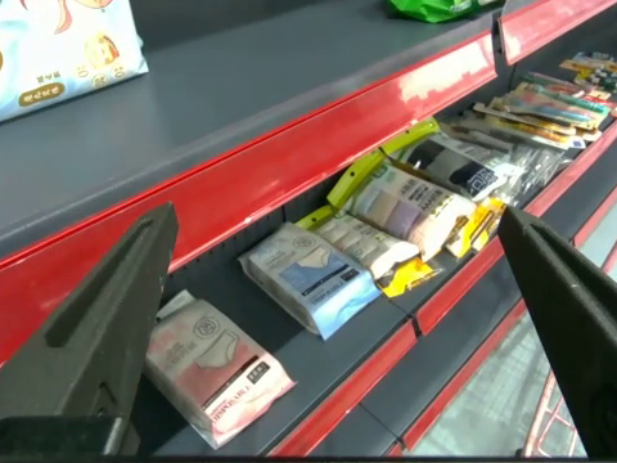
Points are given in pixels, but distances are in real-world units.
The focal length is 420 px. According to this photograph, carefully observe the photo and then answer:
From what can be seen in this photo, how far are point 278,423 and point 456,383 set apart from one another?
61.6cm

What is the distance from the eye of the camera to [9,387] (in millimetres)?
72

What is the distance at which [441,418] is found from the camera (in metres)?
1.030

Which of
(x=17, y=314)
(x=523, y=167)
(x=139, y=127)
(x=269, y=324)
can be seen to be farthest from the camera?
(x=523, y=167)

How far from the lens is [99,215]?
191mm

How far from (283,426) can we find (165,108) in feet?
1.396

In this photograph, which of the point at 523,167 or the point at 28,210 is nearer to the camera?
the point at 28,210

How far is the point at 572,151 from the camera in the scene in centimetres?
98.1

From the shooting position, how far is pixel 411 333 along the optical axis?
655mm

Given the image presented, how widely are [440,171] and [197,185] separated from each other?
24.85 inches

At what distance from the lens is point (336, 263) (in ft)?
2.200

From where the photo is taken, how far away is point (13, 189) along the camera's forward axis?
0.195 m

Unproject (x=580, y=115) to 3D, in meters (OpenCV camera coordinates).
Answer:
(0.662, -0.283, 1.024)

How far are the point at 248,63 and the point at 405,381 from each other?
86.7 cm

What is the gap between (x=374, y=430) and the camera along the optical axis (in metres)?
0.907

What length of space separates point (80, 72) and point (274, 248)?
18.79 inches

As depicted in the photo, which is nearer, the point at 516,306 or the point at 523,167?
the point at 523,167

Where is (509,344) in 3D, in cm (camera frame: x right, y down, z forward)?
(56.2, 31.5, 116.8)

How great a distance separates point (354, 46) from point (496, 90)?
0.949 metres

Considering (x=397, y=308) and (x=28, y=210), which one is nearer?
(x=28, y=210)

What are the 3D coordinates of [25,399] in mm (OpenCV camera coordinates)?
(-47, 28, 70)

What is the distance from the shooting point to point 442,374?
3.230 ft

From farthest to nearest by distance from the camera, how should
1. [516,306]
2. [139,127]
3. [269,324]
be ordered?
1. [516,306]
2. [269,324]
3. [139,127]
